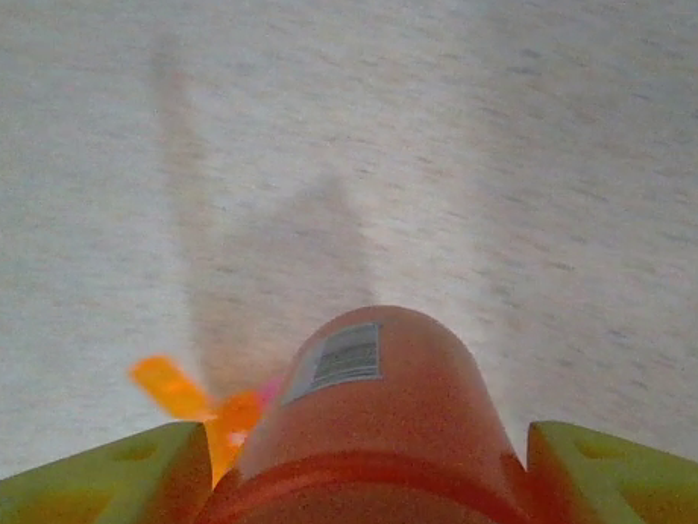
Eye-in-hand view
> depth of the orange bottle near column 377, row 445
[A] 1.4 inches
[B] 2.7 inches
B
> depth of the spot at column 46, row 228
[A] 17.4 inches
[B] 7.9 inches
A
> depth of the containers near column 384, row 415
[A] 2.2 inches
[B] 3.1 inches
B
> depth of the spot at column 231, row 56
[A] 14.0 inches
[B] 30.4 inches
[C] 66.1 inches
A
> depth of the spot at column 326, row 107
[A] 7.0 inches
[B] 12.4 inches
B
